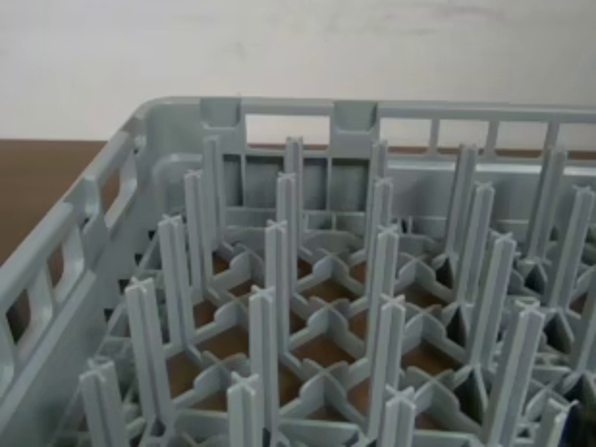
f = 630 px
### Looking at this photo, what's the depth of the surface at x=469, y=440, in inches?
The depth is 11.4 inches.

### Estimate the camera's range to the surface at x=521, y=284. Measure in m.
Maybe 0.404 metres.

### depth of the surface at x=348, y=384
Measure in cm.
About 32.2 centimetres from the camera.

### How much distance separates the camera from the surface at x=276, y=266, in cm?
Roughly 33.5 centimetres.

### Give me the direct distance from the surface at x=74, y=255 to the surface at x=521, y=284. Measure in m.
~0.270 metres

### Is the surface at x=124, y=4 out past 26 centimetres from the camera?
yes

